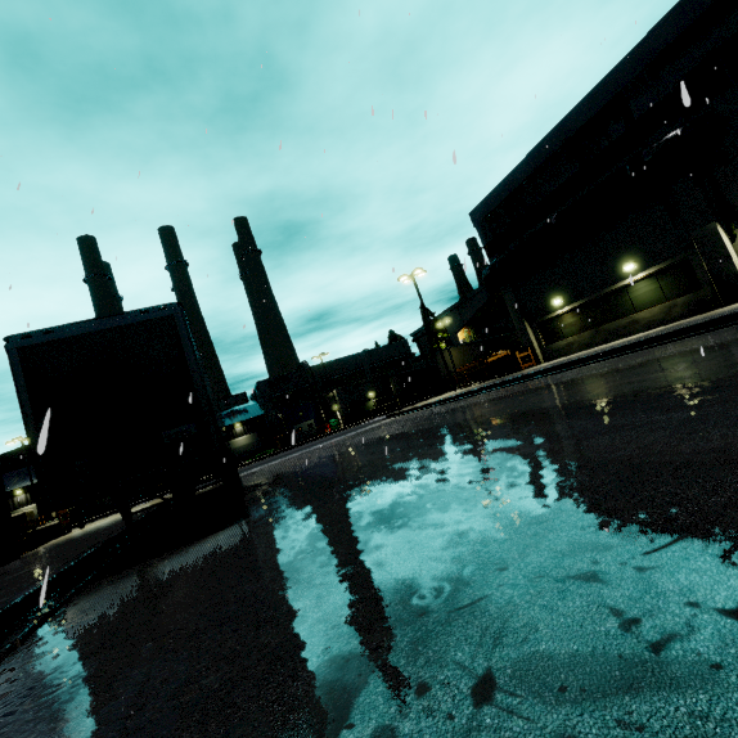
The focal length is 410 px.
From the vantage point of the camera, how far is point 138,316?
7262 millimetres

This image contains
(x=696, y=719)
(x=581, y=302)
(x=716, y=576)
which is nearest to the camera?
(x=696, y=719)

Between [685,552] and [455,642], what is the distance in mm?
1069

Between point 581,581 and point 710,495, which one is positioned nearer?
point 581,581

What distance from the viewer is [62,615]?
16.1 feet

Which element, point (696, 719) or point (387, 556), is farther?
point (387, 556)

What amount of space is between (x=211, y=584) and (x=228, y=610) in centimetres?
98

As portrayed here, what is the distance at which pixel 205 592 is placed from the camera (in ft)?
12.4

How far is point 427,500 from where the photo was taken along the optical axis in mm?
4137

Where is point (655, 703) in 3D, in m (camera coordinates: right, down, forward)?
(0.80, 0.93, 1.16)

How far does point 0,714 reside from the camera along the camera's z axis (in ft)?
8.98

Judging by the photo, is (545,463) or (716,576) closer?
(716,576)

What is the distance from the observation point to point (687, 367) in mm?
6521

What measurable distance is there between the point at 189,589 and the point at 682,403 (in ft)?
17.6

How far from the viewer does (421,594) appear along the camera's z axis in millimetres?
2270

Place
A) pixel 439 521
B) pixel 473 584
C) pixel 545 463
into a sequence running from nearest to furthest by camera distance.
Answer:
pixel 473 584 < pixel 439 521 < pixel 545 463

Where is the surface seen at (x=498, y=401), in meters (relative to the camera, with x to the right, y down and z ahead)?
(3.98, 1.01, 12.56)

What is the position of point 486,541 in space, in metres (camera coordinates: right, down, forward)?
(0.75, 1.10, 2.64)

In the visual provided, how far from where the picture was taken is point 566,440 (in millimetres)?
4557

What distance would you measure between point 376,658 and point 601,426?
3862 mm

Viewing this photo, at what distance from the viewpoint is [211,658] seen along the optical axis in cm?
242

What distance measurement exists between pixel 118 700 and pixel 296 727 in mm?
1398

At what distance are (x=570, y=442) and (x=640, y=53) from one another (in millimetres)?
19491
